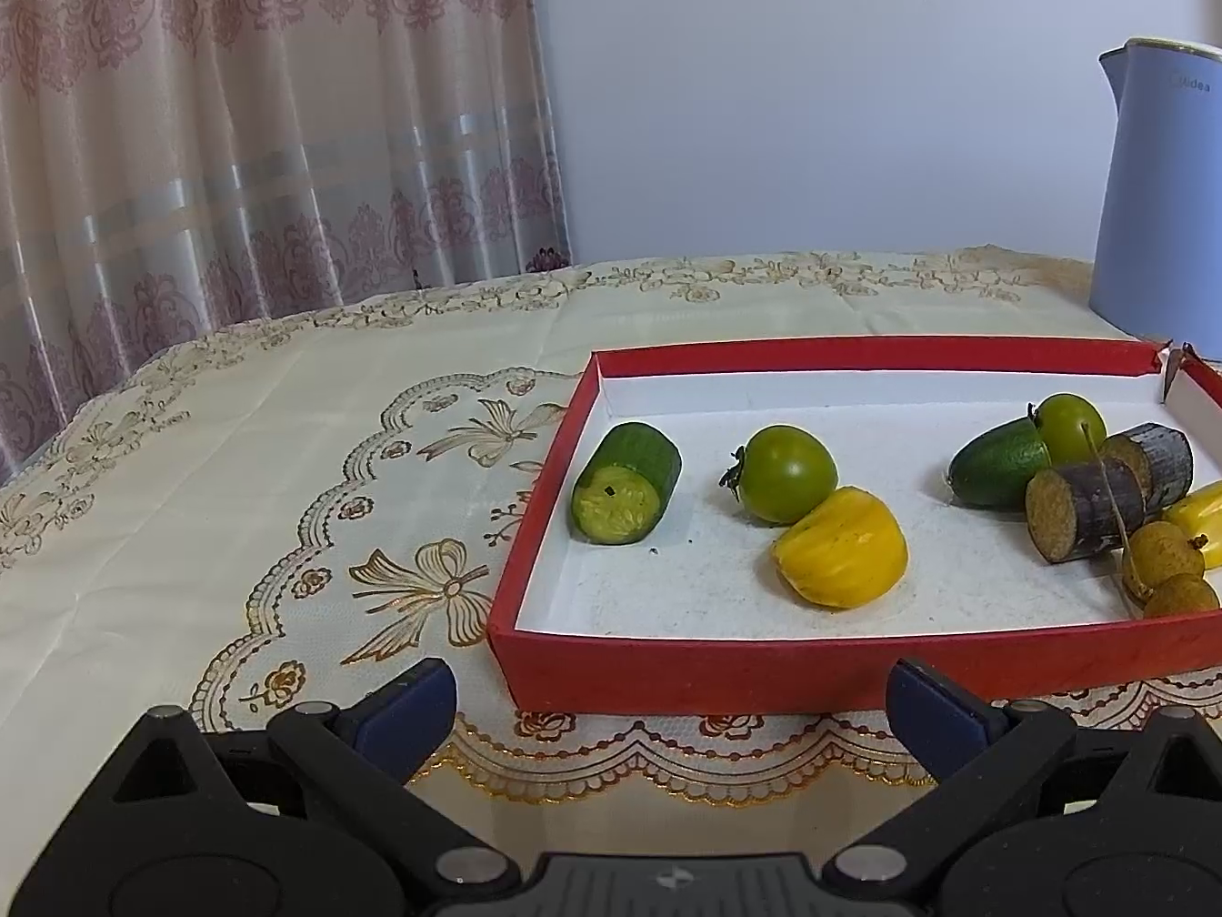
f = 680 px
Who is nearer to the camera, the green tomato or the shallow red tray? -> The shallow red tray is closer to the camera.
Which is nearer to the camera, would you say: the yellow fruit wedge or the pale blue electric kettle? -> The yellow fruit wedge is nearer.
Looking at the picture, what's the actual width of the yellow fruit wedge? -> 0.039 metres, roughly.
